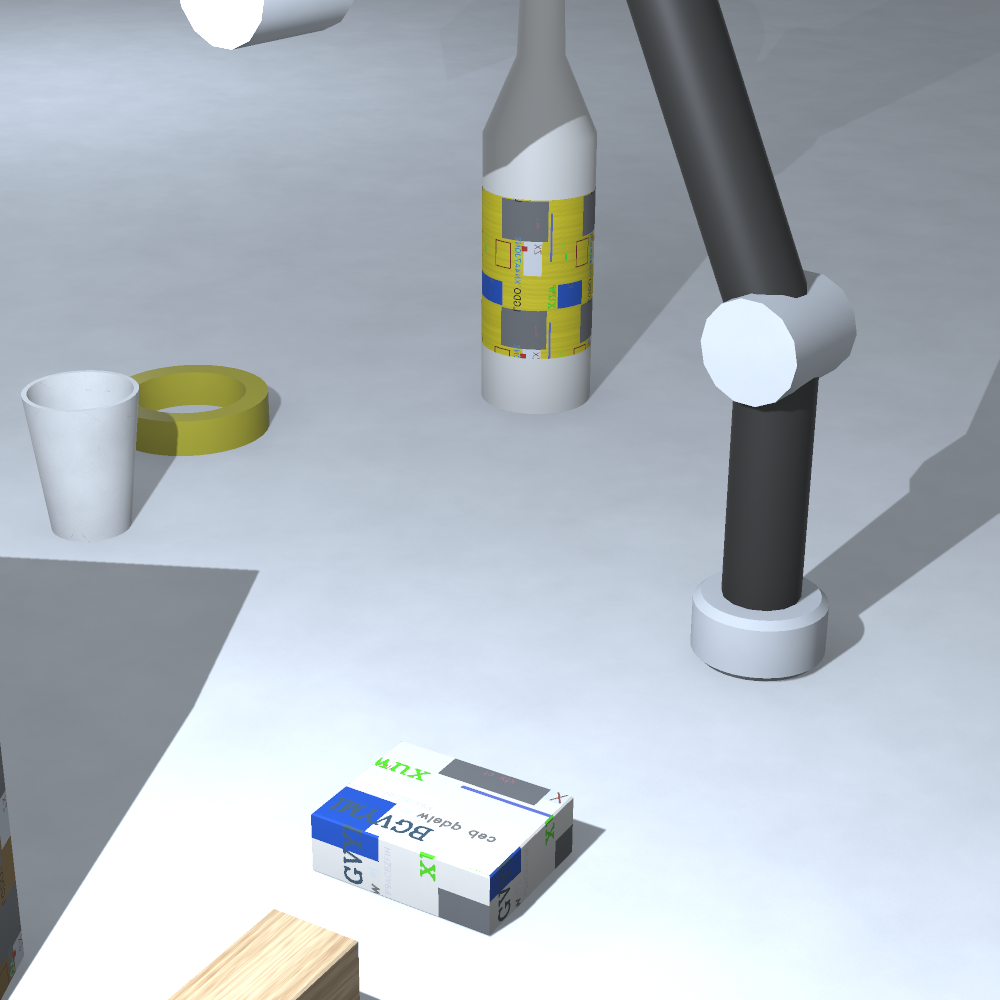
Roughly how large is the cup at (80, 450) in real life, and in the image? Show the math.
Real size ≈ 10.2 cm
Opposite edges: (80, 371), (80, 541)
Size in the image = 541 - 371 = 170 px
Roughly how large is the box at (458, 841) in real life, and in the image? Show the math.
Real size ≈ 10.0 cm
Opposite edges: (330, 799), (550, 872)
Size in the image = sqrt((550 - 330)^2 + (872 - 799)^2) = 232 px
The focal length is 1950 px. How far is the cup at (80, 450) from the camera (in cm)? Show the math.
Distance from the camera = focal length * real size / size in the image = 1950 * 10.2 / 170 = 117.0 cm
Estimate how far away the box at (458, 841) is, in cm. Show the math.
Distance from the camera = focal length * real size / size in the image = 1950 * 10.0 / 232 = 84.1 cm
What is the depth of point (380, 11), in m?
2.71
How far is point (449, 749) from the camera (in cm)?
93.9
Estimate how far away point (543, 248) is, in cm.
128.9
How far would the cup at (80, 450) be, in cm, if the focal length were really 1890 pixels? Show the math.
Distance from the camera = focal length * real size / size in the image = 1890 * 10.2 / 170 = 113.4 cm
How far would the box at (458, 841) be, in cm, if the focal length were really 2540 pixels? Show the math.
Distance from the camera = focal length * real size / size in the image = 2540 * 10.0 / 232 = 109.5 cm
